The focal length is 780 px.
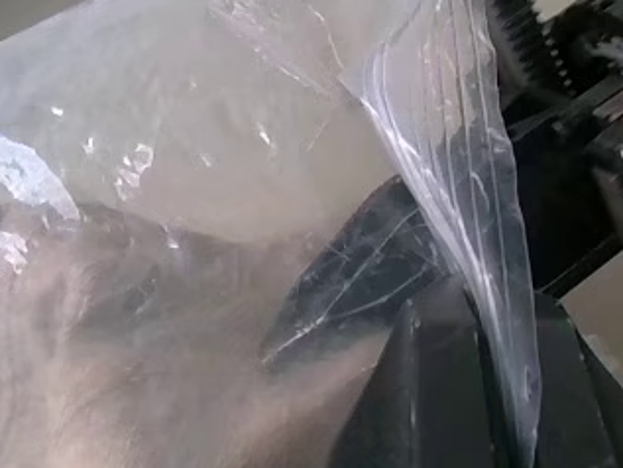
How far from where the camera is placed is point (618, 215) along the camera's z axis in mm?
116

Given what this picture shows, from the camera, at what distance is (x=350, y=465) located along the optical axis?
0.07 meters

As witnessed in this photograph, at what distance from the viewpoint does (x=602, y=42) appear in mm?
130

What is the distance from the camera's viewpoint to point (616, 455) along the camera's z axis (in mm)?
63

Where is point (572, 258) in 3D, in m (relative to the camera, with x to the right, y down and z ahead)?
(0.043, 0.004, 0.122)

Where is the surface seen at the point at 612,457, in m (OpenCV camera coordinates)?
(0.026, 0.019, 0.063)

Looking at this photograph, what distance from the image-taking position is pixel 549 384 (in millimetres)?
69

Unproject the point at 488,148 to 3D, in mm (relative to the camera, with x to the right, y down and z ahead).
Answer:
(25, -12, 106)

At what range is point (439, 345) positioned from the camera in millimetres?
73

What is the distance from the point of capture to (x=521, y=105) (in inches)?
5.44

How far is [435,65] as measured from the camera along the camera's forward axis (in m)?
0.12

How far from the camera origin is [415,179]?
0.11 m
